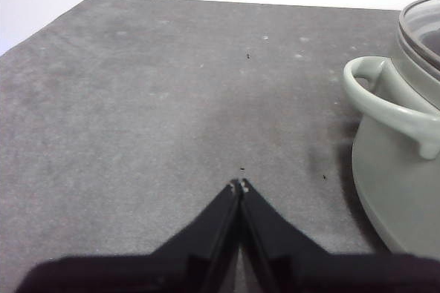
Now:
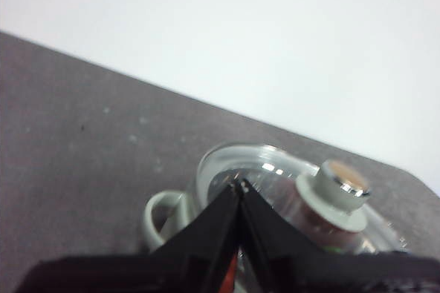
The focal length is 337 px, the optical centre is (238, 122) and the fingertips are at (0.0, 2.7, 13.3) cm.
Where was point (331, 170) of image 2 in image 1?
out of view
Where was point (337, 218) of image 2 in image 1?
out of view
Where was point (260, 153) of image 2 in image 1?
out of view
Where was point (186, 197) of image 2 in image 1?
[391, 61]
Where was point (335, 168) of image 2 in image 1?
out of view
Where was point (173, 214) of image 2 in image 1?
[379, 84]
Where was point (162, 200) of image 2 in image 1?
[360, 67]
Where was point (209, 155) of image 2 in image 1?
[408, 12]
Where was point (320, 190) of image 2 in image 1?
out of view
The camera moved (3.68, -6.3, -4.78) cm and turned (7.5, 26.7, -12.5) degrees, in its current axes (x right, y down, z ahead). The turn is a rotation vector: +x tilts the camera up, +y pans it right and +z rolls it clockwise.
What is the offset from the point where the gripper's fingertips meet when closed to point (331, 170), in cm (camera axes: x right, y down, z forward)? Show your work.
In image 1: out of view, so can't triangulate
Estimated depth ≈ 28.6 cm
Right of the camera = (x − centre x) × depth ÷ focal length = (331 − 238) × 28.6 ÷ 337 = 7.9 cm
Down from the camera = (y − centre y) × depth ÷ focal length = (170 − 122) × 28.6 ÷ 337 = 4.1 cm
From the fingertips = (right, down, depth) − fingertips = (7.9, 4.1, 28.6) − (0.0, 2.7, 13.3) = (7.9, 1.4, 15.3) cm
Between the fingers? no
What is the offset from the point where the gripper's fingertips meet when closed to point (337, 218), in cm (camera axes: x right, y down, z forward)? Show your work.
In image 1: out of view, so can't triangulate
Estimated depth ≈ 26.9 cm
Right of the camera = (x − centre x) × depth ÷ focal length = (337 − 238) × 26.9 ÷ 337 = 7.9 cm
Down from the camera = (y − centre y) × depth ÷ focal length = (218 − 122) × 26.9 ÷ 337 = 7.7 cm
From the fingertips = (right, down, depth) − fingertips = (7.9, 7.7, 26.9) − (0.0, 2.7, 13.3) = (7.9, 5.0, 13.6) cm
Between the fingers? no
